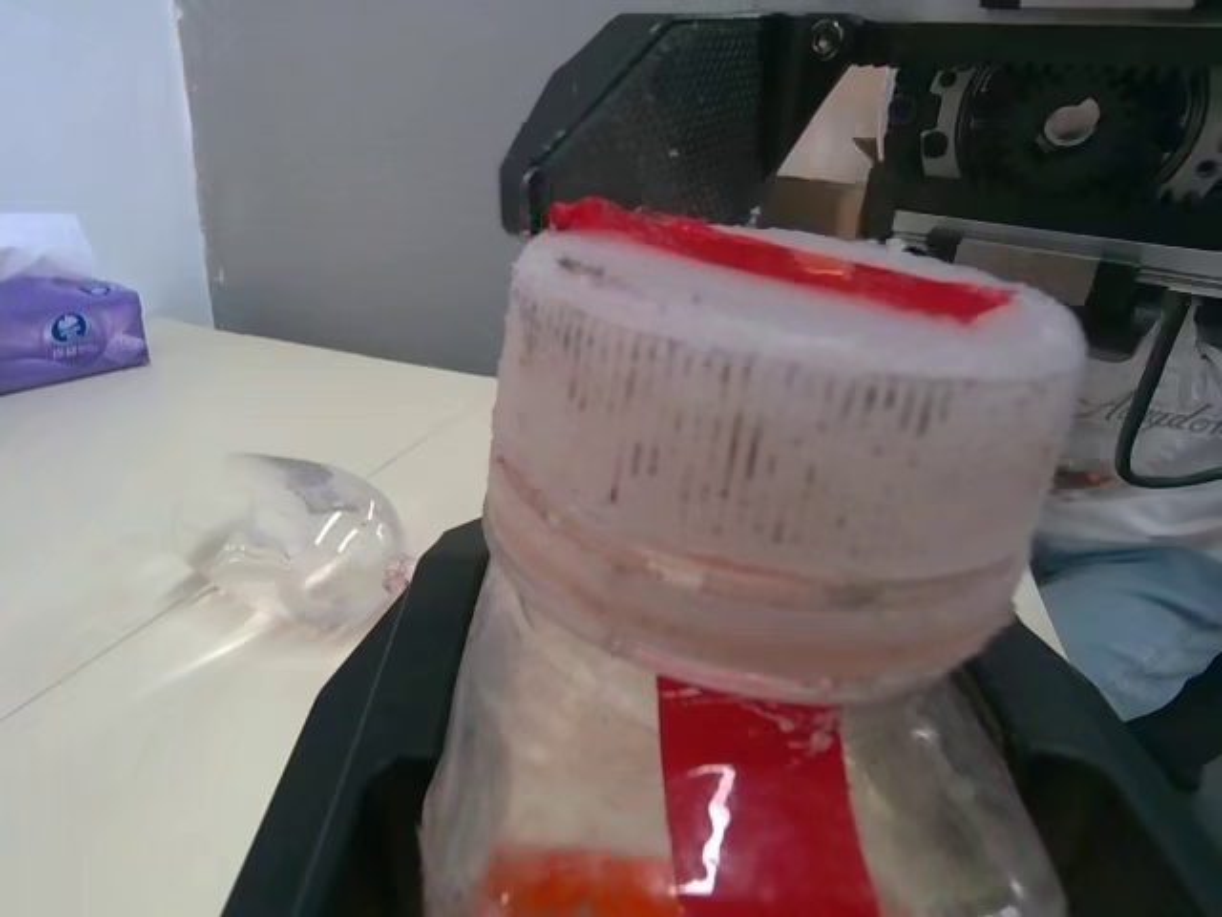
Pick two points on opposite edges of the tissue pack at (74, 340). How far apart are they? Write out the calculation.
Actual span ≈ 7.2 cm
Edges: (74, 279), (74, 377)
Apparent span = 377 − 279 = 98 px
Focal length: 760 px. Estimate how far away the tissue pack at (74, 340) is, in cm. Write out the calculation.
Distance from the camera = focal length × actual span ÷ apparent span = 760 × 7.2 ÷ 98 = 55.8 cm
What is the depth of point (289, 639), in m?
0.307
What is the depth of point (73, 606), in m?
0.316
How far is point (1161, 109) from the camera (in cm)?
11.0
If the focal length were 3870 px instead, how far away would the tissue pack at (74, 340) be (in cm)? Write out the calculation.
Distance from the camera = focal length × actual span ÷ apparent span = 3870 × 7.2 ÷ 98 = 284.3 cm
